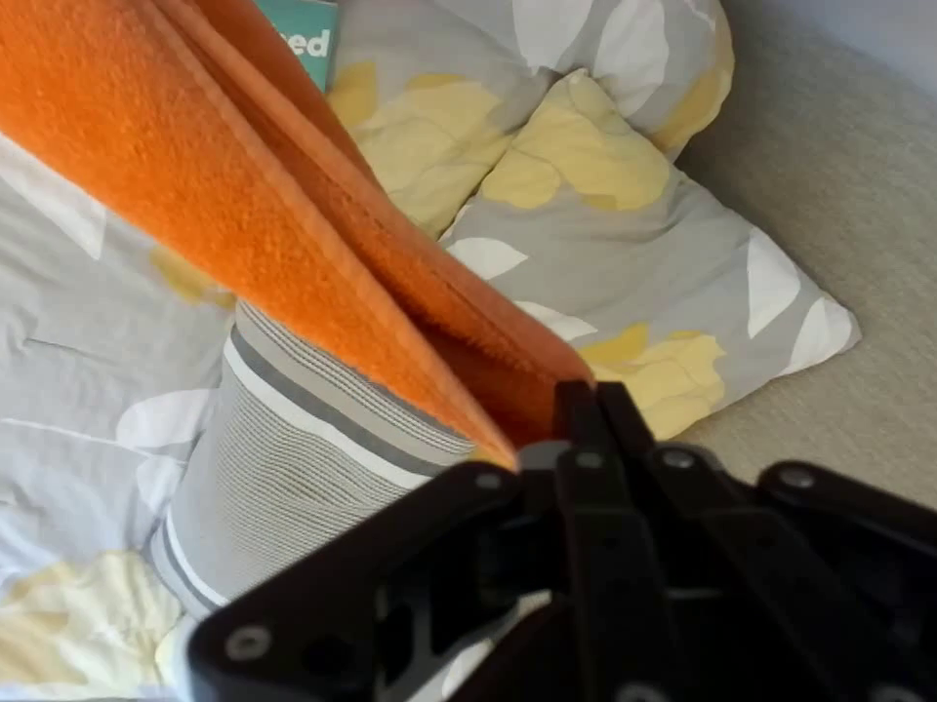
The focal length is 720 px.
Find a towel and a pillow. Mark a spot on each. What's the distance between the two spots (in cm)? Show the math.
Towel: at (152, 94), depth ≈ 17.2 cm
Pillow: at (594, 235), depth ≈ 74.9 cm
Gap across the image ≈ 22.6 cm
Depth gap = 74.9 - 17.2 = 57.7 cm
Straight-line distance = sqrt(gap across the image^2 + depth gap^2) = sqrt(22.6^2 + 57.7^2) = 62.0 cm
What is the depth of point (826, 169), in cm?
81.9
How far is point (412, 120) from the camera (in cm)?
73.4
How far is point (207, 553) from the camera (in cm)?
85.6
